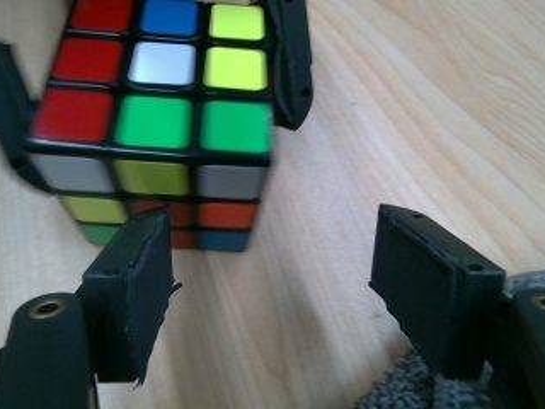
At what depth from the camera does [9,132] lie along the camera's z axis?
0.085 metres

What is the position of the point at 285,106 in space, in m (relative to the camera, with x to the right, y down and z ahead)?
(0.004, -0.031, 0.118)

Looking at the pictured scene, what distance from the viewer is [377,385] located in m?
0.110

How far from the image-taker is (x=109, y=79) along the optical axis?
0.247 feet

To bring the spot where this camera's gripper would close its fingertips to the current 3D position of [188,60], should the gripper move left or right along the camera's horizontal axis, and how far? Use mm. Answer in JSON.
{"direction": "left", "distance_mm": 18}

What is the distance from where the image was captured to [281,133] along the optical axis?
0.159m

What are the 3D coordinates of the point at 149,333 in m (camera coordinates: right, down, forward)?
(-0.025, 0.026, 0.072)

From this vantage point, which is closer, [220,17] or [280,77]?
[220,17]

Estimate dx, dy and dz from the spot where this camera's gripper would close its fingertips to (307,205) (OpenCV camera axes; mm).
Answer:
(14, -6, 32)

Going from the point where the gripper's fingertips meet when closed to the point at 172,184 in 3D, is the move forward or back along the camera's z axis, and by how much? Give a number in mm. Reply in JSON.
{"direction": "back", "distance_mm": 34}

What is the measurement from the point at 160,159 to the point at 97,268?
23 mm

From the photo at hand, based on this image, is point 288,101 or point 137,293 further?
point 288,101

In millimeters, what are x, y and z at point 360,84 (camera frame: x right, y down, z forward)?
(41, -57, 180)

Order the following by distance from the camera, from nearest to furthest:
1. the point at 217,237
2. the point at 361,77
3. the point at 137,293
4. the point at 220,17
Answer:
the point at 137,293, the point at 220,17, the point at 217,237, the point at 361,77

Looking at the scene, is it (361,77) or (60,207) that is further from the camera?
(361,77)

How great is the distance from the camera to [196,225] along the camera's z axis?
99 mm

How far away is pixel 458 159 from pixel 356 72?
62 mm

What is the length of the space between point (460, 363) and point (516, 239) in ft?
0.335

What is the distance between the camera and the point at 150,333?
7.3cm

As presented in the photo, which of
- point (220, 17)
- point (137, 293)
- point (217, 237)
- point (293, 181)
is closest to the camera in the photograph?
point (137, 293)

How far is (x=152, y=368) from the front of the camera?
0.110 metres

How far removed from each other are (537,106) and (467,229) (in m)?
0.088

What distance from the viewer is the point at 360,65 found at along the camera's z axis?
18.6 centimetres

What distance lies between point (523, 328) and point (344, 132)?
116mm

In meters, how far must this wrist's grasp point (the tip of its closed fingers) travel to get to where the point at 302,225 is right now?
0.030

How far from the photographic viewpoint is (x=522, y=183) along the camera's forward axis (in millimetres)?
167

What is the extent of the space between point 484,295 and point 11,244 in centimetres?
13.7
